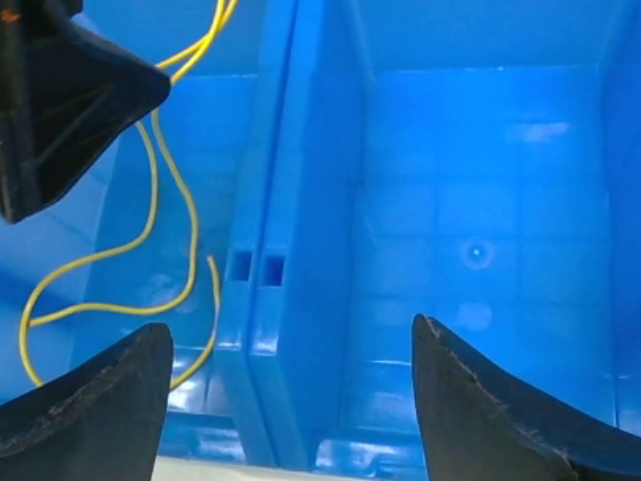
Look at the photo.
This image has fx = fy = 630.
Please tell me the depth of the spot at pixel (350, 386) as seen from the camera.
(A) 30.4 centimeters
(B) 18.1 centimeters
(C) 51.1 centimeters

A

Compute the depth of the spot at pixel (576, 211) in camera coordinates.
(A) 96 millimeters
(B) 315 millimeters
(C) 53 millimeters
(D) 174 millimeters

B

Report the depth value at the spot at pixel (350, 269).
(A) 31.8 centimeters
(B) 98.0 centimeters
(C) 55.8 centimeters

A

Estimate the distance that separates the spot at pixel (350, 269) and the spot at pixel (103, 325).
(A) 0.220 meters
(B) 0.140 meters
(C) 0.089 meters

B

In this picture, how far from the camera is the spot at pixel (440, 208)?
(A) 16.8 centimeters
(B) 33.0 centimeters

B

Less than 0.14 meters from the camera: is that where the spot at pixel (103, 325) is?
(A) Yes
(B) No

B

